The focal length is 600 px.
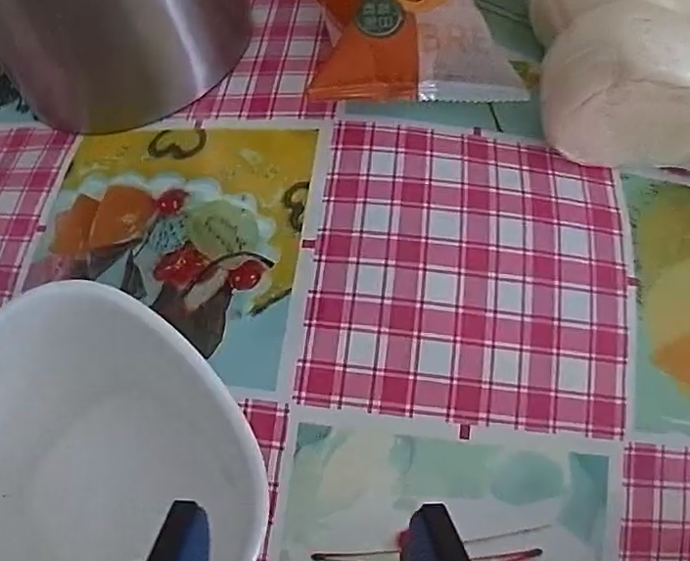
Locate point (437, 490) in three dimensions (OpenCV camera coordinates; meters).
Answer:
(0.032, 0.071, 0.195)

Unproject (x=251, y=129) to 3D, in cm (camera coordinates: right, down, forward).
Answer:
(-4.1, -6.8, 26.0)

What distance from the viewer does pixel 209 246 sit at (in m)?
0.234

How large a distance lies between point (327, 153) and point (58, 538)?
18.8 cm

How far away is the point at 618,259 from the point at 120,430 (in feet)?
0.667

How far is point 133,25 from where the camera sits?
22.2 cm

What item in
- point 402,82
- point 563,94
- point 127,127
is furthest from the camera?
point 127,127

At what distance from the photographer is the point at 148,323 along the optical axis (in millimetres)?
154

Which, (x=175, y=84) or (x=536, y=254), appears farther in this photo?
(x=175, y=84)

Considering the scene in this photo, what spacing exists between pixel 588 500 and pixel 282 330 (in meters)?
0.128

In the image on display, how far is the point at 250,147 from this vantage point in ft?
0.839

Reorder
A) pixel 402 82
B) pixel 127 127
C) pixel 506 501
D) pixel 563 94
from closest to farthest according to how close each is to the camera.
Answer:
pixel 506 501 → pixel 563 94 → pixel 402 82 → pixel 127 127

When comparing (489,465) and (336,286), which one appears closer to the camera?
(489,465)

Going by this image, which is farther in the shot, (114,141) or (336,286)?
(114,141)

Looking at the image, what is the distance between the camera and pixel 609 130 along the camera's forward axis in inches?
8.64

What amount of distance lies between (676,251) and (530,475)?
0.116 meters

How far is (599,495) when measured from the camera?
7.55 inches

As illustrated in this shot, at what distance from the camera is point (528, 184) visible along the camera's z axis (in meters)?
0.242

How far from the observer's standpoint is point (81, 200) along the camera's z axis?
0.248 meters

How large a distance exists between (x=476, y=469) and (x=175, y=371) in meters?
0.109

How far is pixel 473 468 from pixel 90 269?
168 millimetres

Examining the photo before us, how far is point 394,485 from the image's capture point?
0.642 feet

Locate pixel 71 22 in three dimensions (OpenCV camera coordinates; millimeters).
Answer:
(-107, -109, 210)
